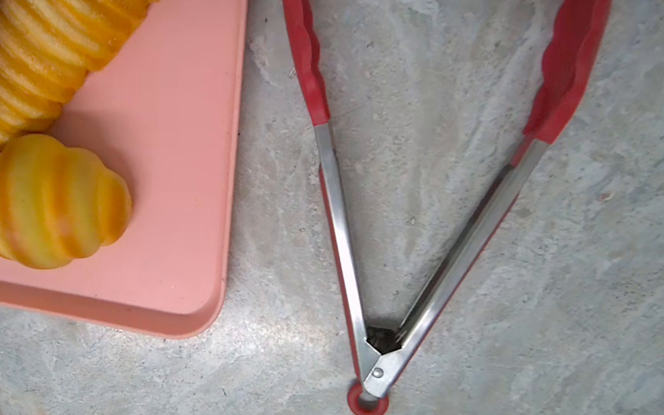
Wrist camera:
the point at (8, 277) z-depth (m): 0.24
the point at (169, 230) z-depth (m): 0.24
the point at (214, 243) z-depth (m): 0.24
